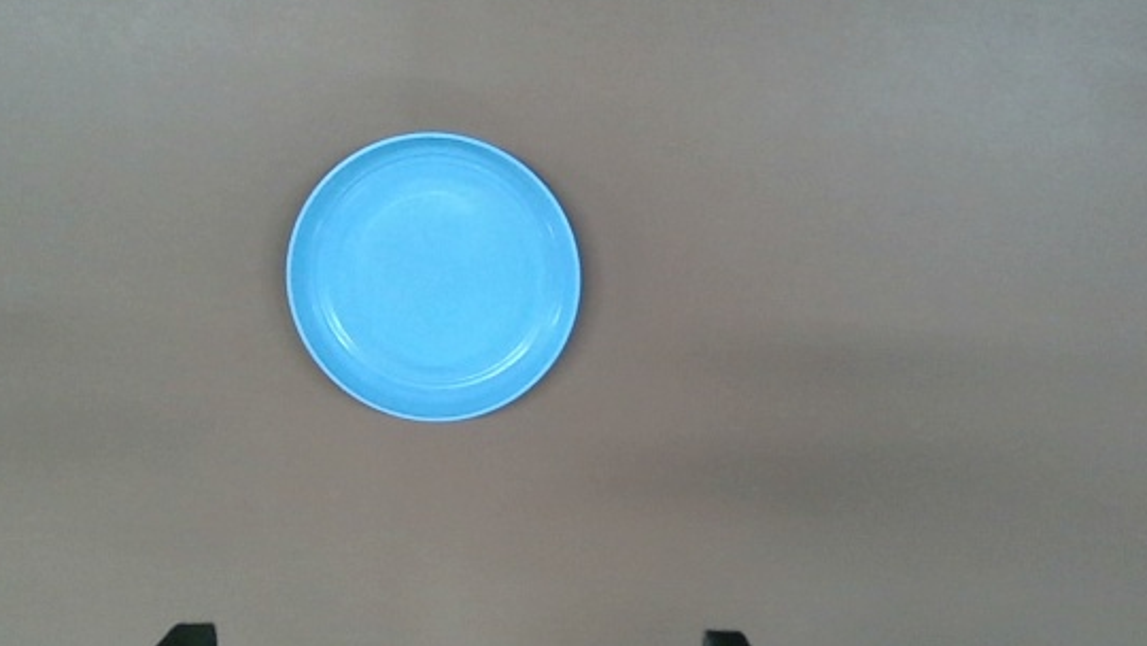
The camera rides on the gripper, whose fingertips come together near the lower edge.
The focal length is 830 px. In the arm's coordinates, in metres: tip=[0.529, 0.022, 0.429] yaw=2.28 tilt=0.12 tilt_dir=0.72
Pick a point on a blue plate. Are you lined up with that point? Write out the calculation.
Blue plate: pixel (434, 273)
Going straight down, the gripper lands at: (498, 289)
Error right in the picture ≈ -0.044 m
Error up in the picture ≈ 0.013 m
Picture right, in the arm's axes = (cos(yaw), sin(yaw)) = (cos(2.28), sin(2.28)) = (-0.651, 0.759)
Picture up, in the arm's axes = (-sin(yaw), cos(yaw)) = (-0.759, -0.651)
Move = error right × picture right + error up × picture up = -0.044 × (-0.651, 0.759) + 0.013 × (-0.759, -0.651) = (0.019, -0.042) m
Goal = tip + move = (0.529, 0.022) + (0.019, -0.042) = (0.548, -0.020) m
Distance to move = √(0.019² + (-0.042)²) = 0.046 m
Lined up (within 0.02 m)? 0.046 ≥ 0.02, so no
